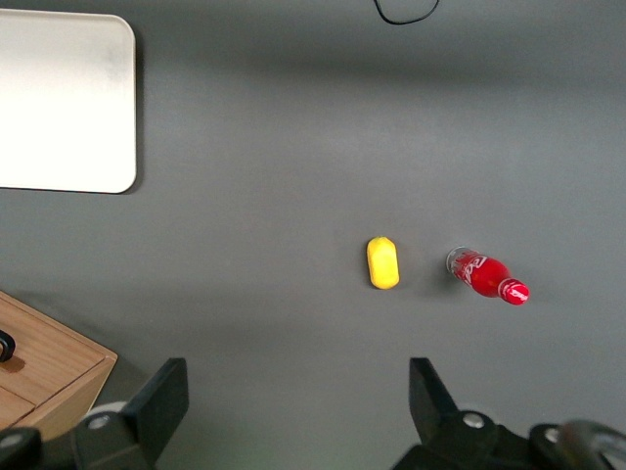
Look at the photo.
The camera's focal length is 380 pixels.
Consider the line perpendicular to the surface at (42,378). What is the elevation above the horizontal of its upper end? ~1 degree
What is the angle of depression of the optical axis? ~83 degrees
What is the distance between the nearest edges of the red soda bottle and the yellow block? ~7.8 cm
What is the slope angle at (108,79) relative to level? ~1 degree
